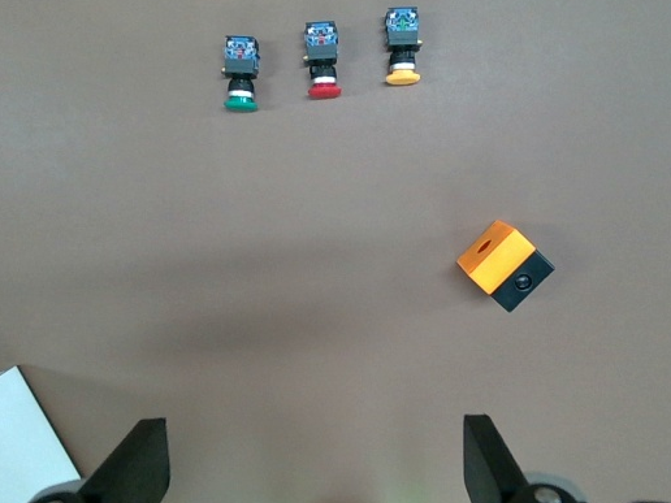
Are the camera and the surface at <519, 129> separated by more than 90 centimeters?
No
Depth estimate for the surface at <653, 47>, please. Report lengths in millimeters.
~560 millimeters
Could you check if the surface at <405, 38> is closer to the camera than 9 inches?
No
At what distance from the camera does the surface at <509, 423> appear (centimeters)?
~66.4 centimeters
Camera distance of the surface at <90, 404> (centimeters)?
~68.4 centimeters
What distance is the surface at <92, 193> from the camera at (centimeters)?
~62.6 centimeters
